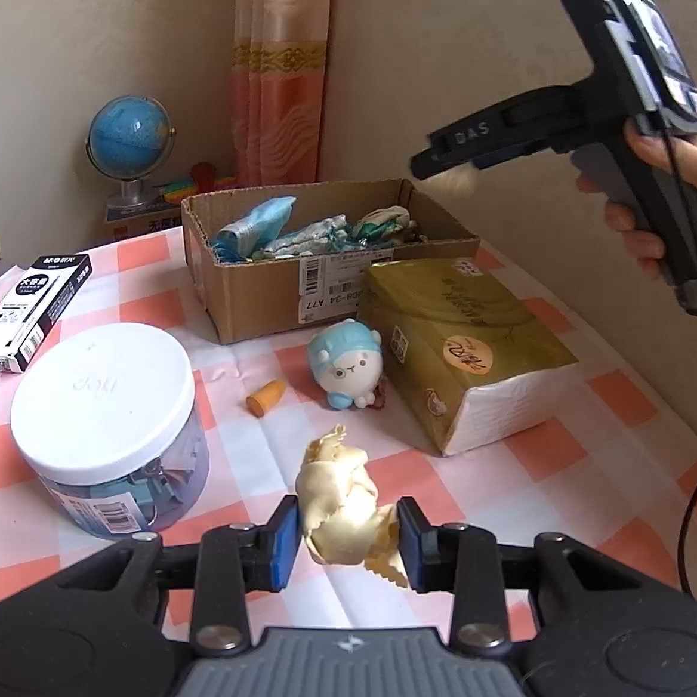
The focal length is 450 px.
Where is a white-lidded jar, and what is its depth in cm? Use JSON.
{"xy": [108, 418], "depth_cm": 17.8}
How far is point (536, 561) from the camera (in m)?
0.086
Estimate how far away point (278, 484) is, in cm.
24.4
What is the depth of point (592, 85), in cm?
14.2
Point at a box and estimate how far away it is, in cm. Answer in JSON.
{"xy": [272, 287], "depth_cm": 29.8}
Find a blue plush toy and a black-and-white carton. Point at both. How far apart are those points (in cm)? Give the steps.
Blue plush toy: at (347, 370), depth ≈ 26.7 cm
Black-and-white carton: at (27, 311), depth ≈ 30.5 cm
Difference in the image plane ≈ 28.3 cm
Depth difference = 30.5 - 26.7 = 3.8 cm
Total distance = sqrt(difference in the image plane^2 + depth difference^2) = sqrt(28.3^2 + 3.8^2) = 28.6 cm
